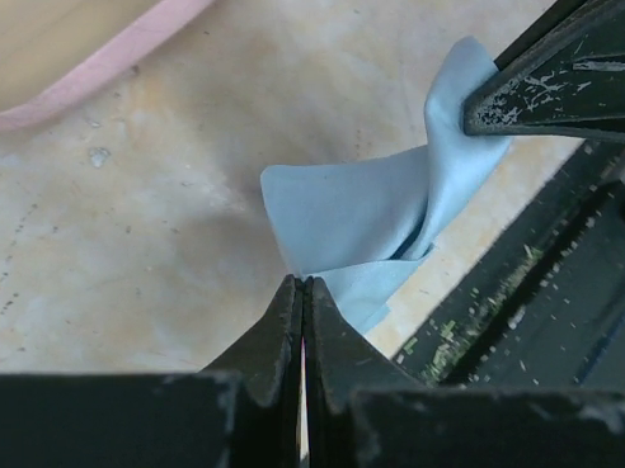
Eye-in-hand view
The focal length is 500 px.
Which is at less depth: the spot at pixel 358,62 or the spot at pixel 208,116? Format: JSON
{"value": "spot at pixel 208,116"}

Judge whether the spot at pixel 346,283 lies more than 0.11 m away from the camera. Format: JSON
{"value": true}

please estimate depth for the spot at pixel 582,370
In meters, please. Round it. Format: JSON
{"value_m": 0.31}

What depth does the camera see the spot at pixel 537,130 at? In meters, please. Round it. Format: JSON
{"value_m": 0.16}

